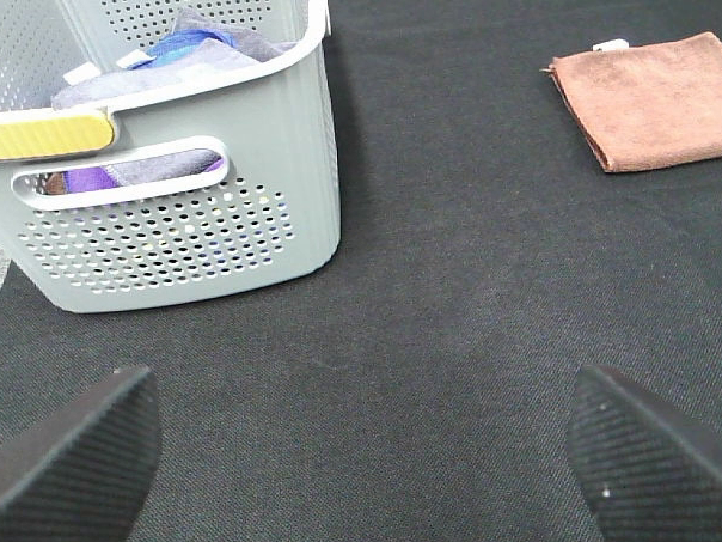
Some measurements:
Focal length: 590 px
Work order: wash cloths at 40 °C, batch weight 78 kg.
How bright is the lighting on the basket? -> Bright, nearly washed out in places
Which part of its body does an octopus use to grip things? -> An octopus grips things with the suckers on its arms.
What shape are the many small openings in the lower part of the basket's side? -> Small round or oval holes
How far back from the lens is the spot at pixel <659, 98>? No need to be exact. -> 51cm.
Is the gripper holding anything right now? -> No, its two fingers are apart with nothing between them.
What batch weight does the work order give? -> 78 kg
